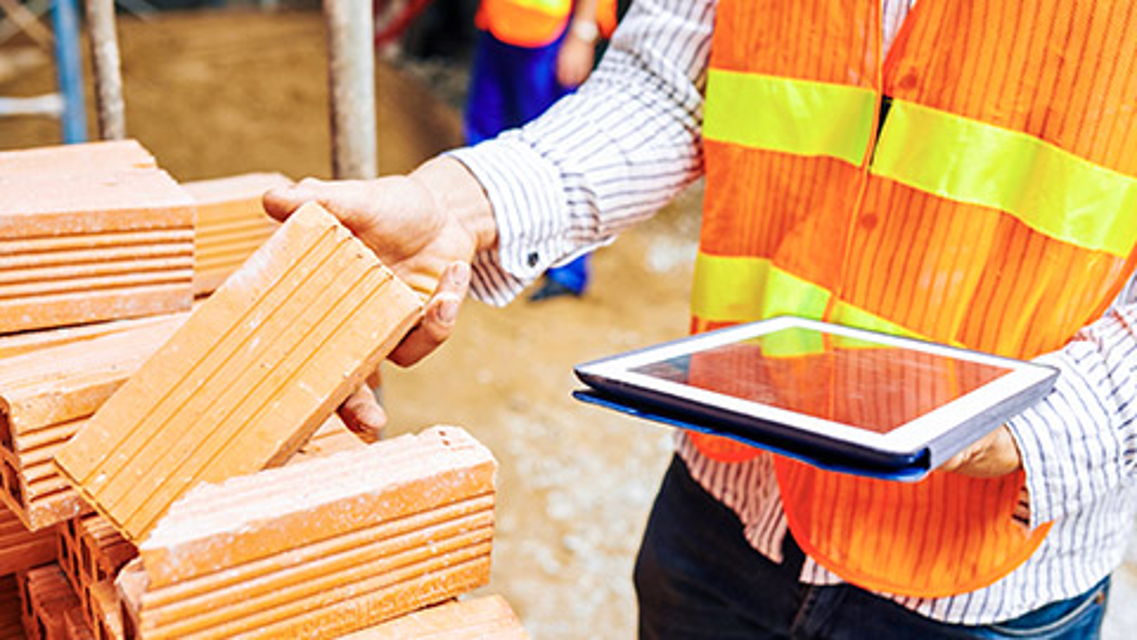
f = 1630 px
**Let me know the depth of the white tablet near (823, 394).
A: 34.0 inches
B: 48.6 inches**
A: 34.0 inches

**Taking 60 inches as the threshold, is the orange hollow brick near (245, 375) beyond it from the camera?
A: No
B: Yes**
A: No

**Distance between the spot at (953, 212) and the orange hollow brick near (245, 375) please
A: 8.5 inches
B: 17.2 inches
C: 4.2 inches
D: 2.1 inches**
B: 17.2 inches

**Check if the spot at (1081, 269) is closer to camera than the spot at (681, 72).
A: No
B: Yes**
B: Yes

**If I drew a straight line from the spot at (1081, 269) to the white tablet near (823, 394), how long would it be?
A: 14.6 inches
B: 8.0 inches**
B: 8.0 inches

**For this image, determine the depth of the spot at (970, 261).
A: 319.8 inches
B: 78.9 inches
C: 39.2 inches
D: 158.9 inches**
C: 39.2 inches

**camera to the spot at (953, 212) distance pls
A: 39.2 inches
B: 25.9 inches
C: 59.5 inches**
A: 39.2 inches

